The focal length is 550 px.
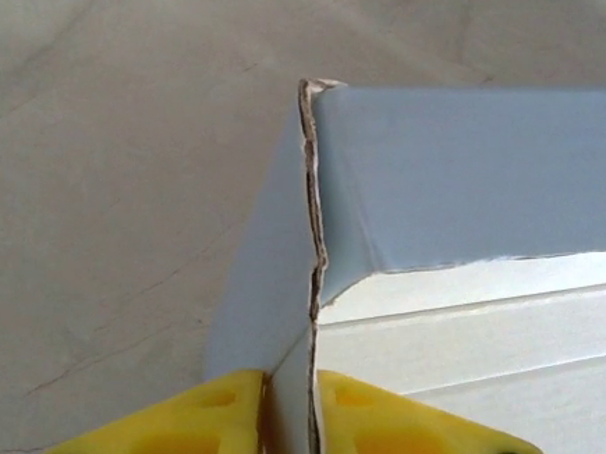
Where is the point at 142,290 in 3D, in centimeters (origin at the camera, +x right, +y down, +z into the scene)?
(-5.5, 2.2, 18.9)

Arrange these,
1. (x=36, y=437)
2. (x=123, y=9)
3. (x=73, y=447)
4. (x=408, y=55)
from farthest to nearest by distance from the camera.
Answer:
(x=408, y=55)
(x=123, y=9)
(x=36, y=437)
(x=73, y=447)

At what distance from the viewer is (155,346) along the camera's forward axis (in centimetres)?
18.2

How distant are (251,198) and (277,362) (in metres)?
0.13

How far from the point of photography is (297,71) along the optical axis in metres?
0.25

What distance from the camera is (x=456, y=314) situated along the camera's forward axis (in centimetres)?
21.6

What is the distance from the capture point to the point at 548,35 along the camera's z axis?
310 mm

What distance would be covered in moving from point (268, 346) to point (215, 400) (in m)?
0.01

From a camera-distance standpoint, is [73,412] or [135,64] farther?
[135,64]

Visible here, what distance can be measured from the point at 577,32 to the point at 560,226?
0.29 m

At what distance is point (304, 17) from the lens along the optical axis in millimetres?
265

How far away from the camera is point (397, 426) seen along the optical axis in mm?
73

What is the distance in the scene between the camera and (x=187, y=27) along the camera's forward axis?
243mm

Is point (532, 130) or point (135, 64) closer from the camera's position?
point (532, 130)

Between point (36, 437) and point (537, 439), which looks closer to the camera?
point (36, 437)

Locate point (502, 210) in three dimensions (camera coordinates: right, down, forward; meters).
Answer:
(0.029, -0.002, 0.080)

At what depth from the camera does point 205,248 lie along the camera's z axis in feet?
0.66

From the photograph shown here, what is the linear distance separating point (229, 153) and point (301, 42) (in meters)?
0.07

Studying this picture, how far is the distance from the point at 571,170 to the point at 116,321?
0.15 meters

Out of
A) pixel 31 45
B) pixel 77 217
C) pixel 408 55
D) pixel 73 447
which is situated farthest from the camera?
pixel 408 55

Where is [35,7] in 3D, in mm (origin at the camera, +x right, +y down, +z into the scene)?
(-115, -94, 225)

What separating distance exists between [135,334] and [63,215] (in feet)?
0.17

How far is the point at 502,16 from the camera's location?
30.7 cm
